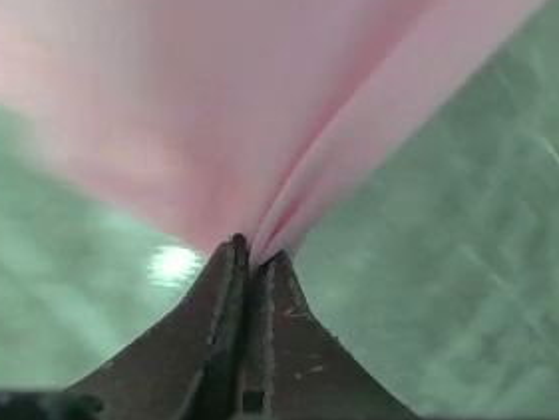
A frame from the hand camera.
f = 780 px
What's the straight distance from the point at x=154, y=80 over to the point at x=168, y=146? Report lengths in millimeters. 16
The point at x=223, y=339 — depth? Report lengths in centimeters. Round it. 10
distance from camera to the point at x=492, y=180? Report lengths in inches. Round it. 8
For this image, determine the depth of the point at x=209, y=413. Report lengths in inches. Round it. 3
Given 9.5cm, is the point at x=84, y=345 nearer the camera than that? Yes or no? No
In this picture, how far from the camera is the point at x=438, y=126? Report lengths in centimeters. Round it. 19
